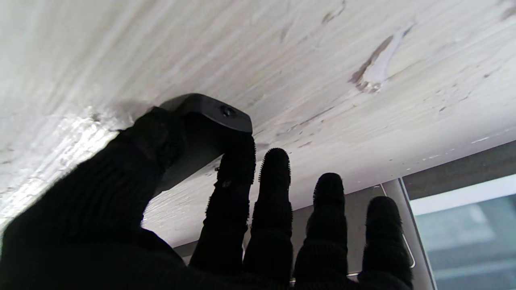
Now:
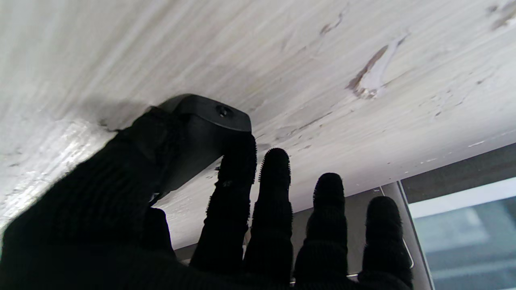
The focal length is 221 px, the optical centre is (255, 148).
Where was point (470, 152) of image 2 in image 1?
[473, 149]
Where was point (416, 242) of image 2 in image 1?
[418, 240]
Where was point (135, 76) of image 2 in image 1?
[127, 68]
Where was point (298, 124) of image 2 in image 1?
[298, 119]
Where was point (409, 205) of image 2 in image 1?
[411, 202]
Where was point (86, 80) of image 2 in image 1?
[75, 73]
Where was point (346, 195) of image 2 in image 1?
[346, 193]
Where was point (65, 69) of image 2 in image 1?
[52, 60]
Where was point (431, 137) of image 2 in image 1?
[435, 134]
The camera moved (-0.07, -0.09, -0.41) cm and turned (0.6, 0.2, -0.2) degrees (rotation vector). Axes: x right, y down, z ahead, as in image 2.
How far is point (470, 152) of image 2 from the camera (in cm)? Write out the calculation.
Same point in image 1: (473, 149)
Lens distortion: small
Corrected for the turn = (473, 149) rotated by (-0.6, -0.2, 0.2) degrees = (472, 152)
Shift in x = 472 - 470 = 2 px, too small to triangulate
Depth ≈ 31.2 cm
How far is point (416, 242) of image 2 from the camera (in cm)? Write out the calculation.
Same point in image 1: (418, 240)
Lens distortion: small
Corrected for the turn = (418, 240) rotated by (-0.6, -0.2, 0.2) degrees = (417, 243)
Shift in x = 417 - 416 = 1 px, too small to triangulate
Depth ≈ 40.2 cm
